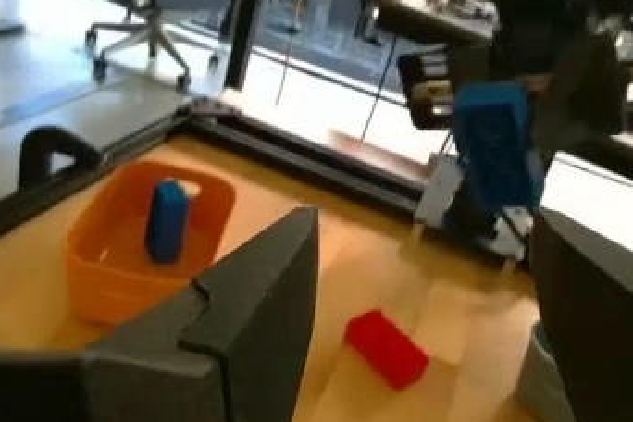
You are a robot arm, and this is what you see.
Is the blue block at x=171, y=200 to the left or right of the red block at x=385, y=347 in the image? left
For the orange tray at x=117, y=284 to end up horizontally centred in the image, which way sideways does it need to move? right
Would a 0.05 m gap between the fingers be wide enough for the red block at x=385, y=347? Return a boolean. true
